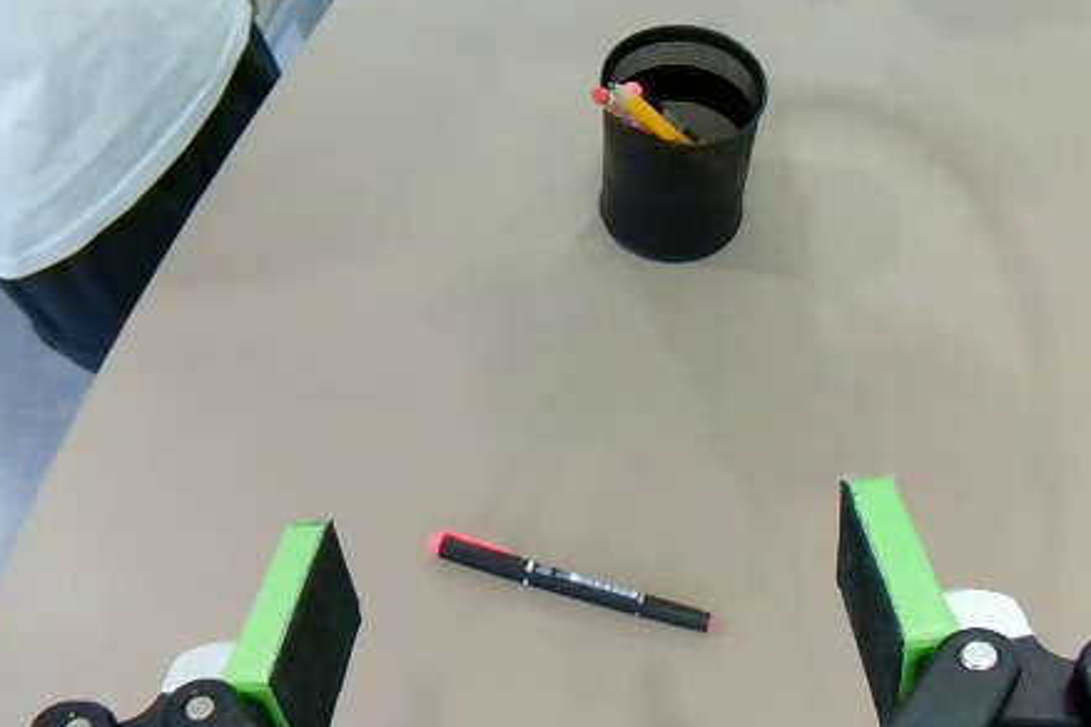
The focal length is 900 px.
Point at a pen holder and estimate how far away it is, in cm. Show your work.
Location: (671, 192)
Edge pixels: (683, 26), (683, 260)
Apparent span = 260 - 26 = 234 px
Real span ≈ 12.6 cm
Distance = focal length × real span / apparent span = 900 × 12.6 / 234 = 48.5 cm
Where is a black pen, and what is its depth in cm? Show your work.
Location: (452, 546)
Edge pixels: (430, 539), (716, 629)
Apparent span = √((716 - 430)² + (629 - 539)²) = 300 px
Real span ≈ 13.7 cm
Distance = focal length × real span / apparent span = 900 × 13.7 / 300 = 41.1 cm
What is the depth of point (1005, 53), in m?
0.585
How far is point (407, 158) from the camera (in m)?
0.544
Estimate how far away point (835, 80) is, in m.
0.570
